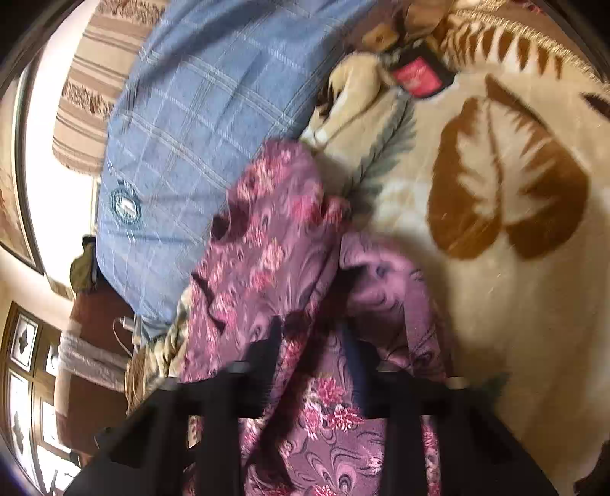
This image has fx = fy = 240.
Input: Find the distance between the spot at pixel (x=294, y=393) and the camera. (Unit: centimetres) Answer in JSON.
Output: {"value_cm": 15.0}
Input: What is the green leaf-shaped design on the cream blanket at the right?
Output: The large leaf design is brown, not green.
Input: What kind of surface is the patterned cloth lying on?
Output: It is lying on a soft cream blanket with a leaf pattern.
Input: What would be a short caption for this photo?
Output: Gripper over floral fabric on a bed
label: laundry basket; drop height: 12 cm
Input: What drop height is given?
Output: The drop height given is 12 cm.
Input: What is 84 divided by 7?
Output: Twelve
Input: Tell me the distance from the viewpoint to the red label @ (x=418, y=76). (Unit: centimetres) Answer in JSON.
Output: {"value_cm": 15.2}
